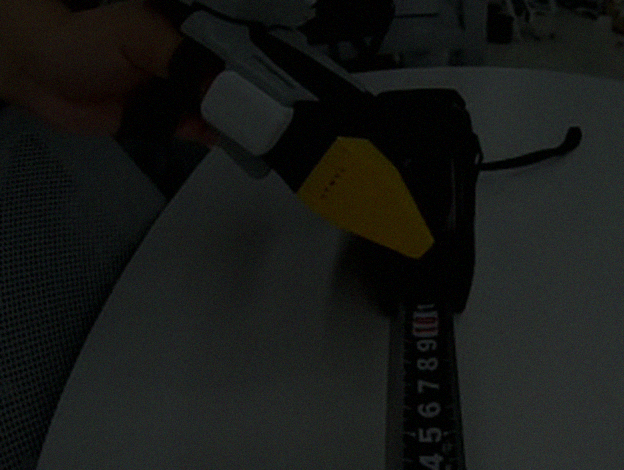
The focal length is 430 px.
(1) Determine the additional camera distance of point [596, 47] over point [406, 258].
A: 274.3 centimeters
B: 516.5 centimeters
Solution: A
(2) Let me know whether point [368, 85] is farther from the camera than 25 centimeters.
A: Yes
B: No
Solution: A
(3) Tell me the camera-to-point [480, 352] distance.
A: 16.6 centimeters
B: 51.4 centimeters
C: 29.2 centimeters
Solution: A
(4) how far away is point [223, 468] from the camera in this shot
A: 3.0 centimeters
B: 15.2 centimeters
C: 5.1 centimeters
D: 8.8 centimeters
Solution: B
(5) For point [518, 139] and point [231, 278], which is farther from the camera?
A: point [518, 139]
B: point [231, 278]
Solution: A
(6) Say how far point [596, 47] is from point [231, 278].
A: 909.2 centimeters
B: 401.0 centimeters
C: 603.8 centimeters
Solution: B
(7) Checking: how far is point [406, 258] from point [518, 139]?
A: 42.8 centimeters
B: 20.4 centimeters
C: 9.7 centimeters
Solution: B
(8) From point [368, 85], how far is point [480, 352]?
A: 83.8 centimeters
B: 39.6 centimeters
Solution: B
